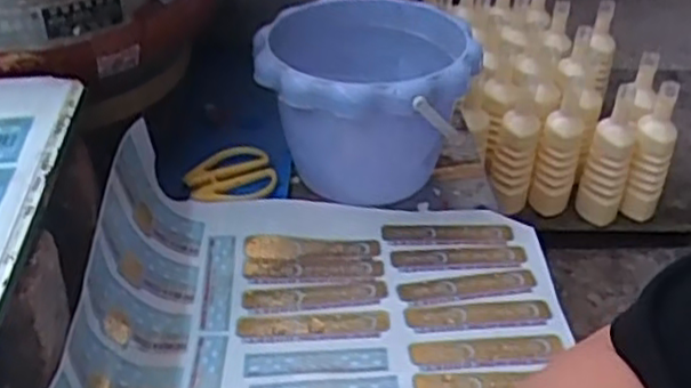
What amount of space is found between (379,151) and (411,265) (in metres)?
0.08

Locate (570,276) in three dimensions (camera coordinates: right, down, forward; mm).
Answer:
(402, 148, 1402)

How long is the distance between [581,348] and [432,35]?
0.32m

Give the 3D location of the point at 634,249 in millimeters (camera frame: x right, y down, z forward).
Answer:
(549, 105, 1490)

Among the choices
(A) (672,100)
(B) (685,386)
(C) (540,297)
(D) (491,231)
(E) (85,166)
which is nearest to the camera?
(B) (685,386)

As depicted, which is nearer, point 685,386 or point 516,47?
point 685,386

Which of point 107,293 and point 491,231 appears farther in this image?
point 491,231

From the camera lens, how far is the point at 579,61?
169.0 cm

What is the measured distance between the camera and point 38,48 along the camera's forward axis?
453 mm

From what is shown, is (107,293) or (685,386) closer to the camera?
(685,386)

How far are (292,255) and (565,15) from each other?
5.990 feet

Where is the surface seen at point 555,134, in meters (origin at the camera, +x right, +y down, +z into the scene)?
(0.398, -0.113, 1.495)

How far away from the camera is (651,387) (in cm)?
29.7

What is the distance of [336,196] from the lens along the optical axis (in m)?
0.59

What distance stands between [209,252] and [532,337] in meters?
0.22

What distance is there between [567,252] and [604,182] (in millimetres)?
154

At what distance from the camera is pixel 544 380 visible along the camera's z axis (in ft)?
1.02

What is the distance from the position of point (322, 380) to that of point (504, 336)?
11.6 cm

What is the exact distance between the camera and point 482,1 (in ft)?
6.88

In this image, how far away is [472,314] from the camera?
494mm

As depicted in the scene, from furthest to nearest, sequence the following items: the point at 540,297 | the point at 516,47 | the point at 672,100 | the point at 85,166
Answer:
1. the point at 516,47
2. the point at 672,100
3. the point at 540,297
4. the point at 85,166

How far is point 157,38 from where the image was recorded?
0.49m

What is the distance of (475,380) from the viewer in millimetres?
448
